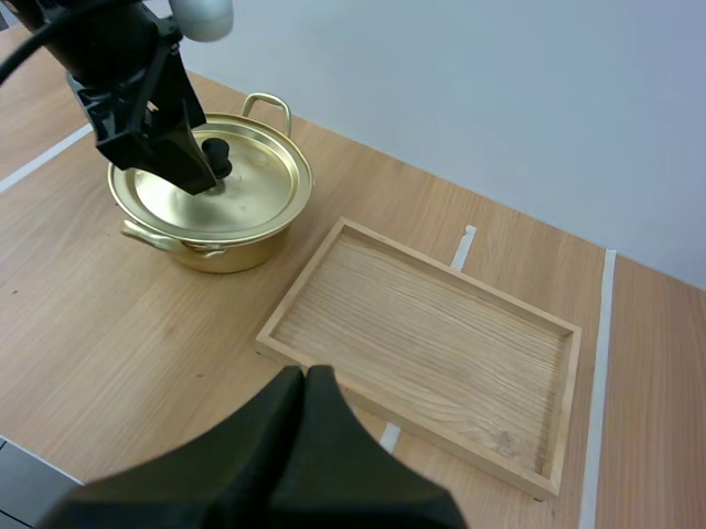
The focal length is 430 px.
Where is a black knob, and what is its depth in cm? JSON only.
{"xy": [216, 148], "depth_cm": 35.5}
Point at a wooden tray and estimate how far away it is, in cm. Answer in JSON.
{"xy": [455, 360], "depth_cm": 38.0}
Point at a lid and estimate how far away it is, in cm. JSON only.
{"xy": [266, 190], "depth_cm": 37.3}
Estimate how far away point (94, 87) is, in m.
0.256
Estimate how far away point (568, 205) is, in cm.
48.5
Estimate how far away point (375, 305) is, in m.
0.401
